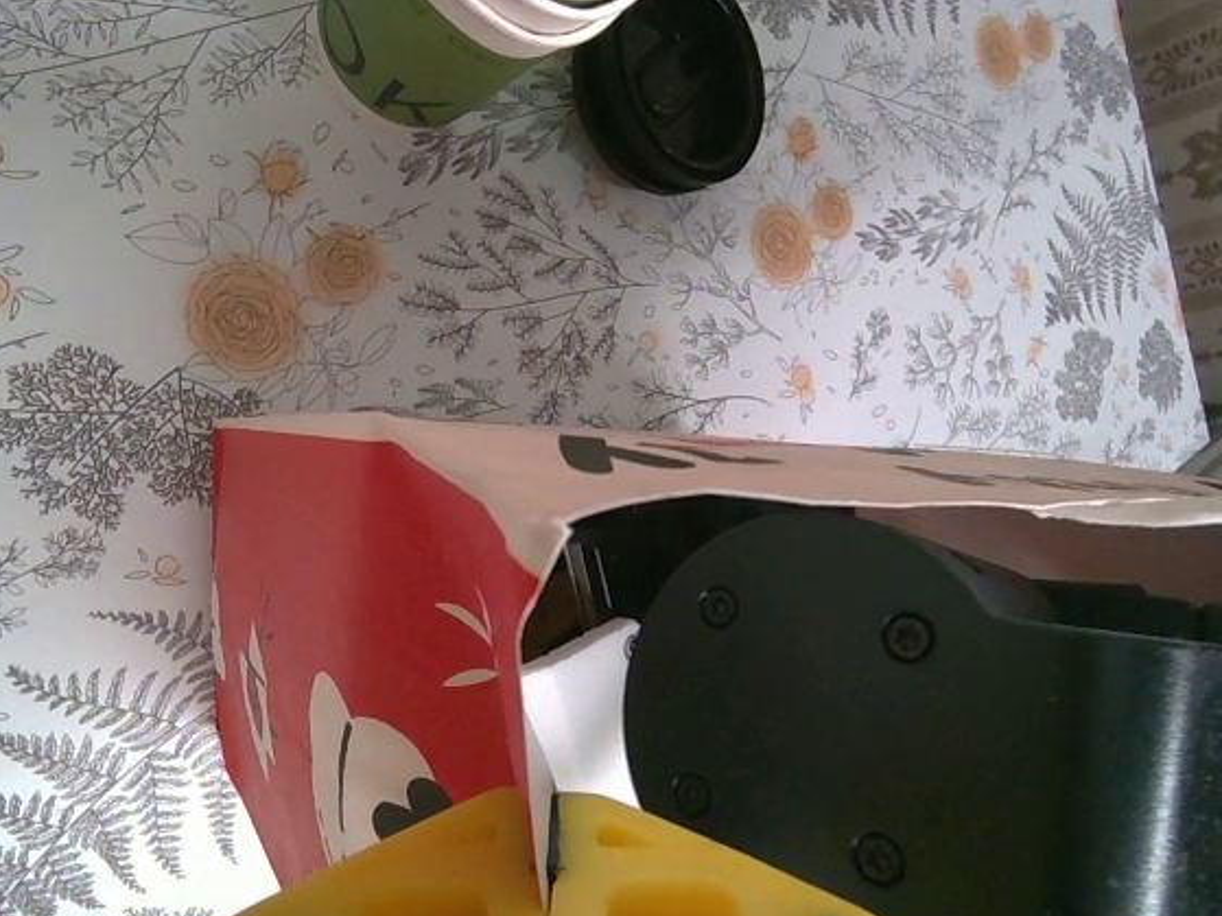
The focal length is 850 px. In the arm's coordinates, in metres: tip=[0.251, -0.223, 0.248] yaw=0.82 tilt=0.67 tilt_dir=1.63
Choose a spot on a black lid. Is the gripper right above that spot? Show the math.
Black lid: at (670, 81)
Going straight down, the gripper lands at: (228, 634)
Gap right in the image ≈ 0.179 m
Gap up in the image ≈ 0.224 m
Image right, in the arm's axes = (cos(yaw), sin(yaw)) = (cos(0.82), sin(0.82)) = (0.682, 0.731)
Image up, in the arm's axes = (-sin(yaw), cos(yaw)) = (-0.731, 0.682)
Move = gap right · image right + gap up · image up = 0.179 · (0.682, 0.731) + 0.224 · (-0.731, 0.682) = (-0.042, 0.284) m
New position = tip + move = (0.251, -0.223) + (-0.042, 0.284) = (0.209, 0.061) m
Distance to move = √((-0.042)² + 0.284²) = 0.287 m
Lined up (within 0.02 m)? 0.287 ≥ 0.02, so no
